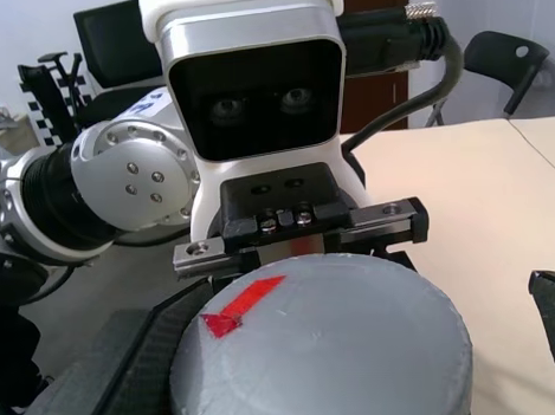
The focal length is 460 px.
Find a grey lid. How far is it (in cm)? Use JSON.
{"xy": [327, 406], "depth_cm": 6.5}
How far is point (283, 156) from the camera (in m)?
0.15
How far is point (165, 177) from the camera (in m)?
0.22
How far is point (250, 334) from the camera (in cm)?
7.4
